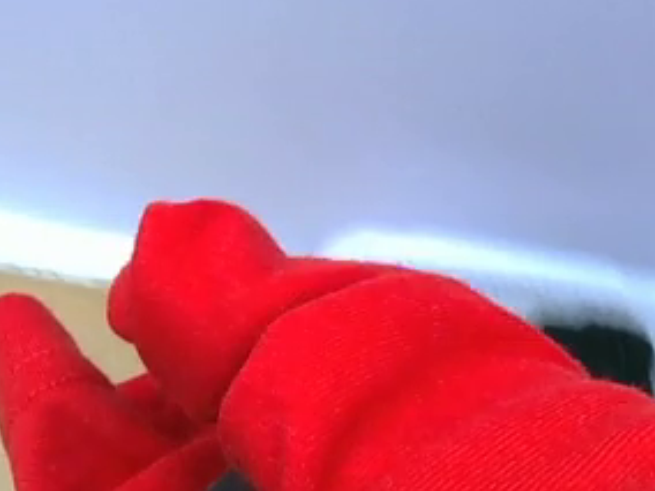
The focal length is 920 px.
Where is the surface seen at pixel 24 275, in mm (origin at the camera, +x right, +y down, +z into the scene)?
(-237, 24, 723)

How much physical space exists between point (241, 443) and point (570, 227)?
54.6 cm

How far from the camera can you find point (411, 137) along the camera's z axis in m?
0.575

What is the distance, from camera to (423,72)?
0.527 m

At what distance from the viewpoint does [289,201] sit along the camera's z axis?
656 mm

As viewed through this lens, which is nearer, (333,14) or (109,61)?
(333,14)

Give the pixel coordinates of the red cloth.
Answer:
[430,427]

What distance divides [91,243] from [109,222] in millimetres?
26

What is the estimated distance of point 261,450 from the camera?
10.1 cm

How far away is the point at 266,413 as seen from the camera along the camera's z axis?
102mm

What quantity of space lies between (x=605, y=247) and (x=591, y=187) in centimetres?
6.7

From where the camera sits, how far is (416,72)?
0.528m

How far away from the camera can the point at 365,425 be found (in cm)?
9.6

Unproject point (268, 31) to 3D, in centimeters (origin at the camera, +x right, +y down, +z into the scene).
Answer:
(-3.3, -12.0, 52.0)

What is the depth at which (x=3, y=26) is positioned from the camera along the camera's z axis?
557mm

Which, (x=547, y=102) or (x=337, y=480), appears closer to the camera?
(x=337, y=480)

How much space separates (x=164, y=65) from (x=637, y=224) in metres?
0.323

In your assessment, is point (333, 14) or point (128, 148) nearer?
point (333, 14)
